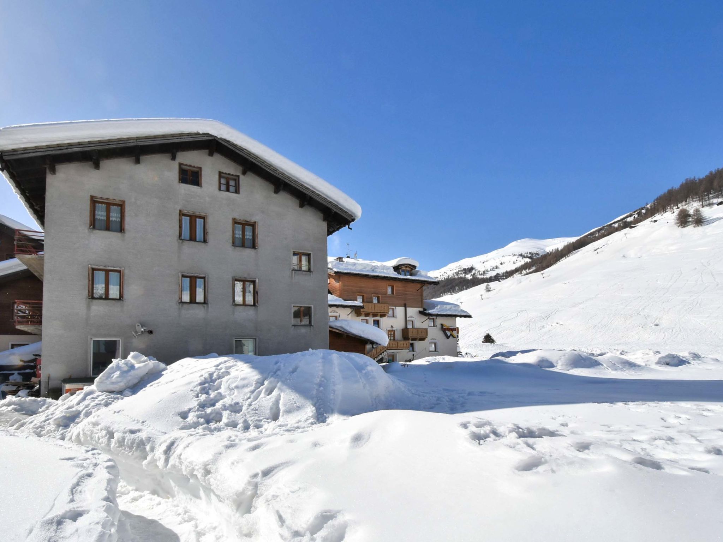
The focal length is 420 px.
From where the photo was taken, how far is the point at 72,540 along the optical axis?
11.9ft

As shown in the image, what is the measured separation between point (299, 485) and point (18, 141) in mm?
14417

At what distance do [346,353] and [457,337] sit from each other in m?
29.4

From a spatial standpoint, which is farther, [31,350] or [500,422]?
[31,350]

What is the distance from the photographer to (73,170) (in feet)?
47.7

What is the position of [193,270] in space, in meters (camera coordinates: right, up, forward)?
(-6.56, 0.02, 16.30)

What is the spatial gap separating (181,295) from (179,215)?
3162 mm

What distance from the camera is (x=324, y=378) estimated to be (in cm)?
1000

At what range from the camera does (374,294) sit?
116 feet

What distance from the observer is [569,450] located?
4.63 m

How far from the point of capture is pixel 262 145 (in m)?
17.0

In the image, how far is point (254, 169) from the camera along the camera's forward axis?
18250 millimetres

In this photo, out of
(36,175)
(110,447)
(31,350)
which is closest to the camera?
(110,447)

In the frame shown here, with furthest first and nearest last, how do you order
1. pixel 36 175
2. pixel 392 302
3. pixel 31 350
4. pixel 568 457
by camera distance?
pixel 392 302
pixel 31 350
pixel 36 175
pixel 568 457

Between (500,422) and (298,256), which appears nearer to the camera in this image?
(500,422)

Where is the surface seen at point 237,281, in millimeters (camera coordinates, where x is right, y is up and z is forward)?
(-5124, -430, 17250)

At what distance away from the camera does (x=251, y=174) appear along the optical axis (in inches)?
720

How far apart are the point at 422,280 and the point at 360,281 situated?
645 cm

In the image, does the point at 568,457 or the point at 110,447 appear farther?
the point at 110,447

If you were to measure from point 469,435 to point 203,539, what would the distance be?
3540 millimetres

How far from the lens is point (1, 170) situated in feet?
45.2

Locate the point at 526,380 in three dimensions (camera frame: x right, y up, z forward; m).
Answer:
(5.60, -3.72, 14.14)

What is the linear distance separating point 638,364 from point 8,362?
29393 mm
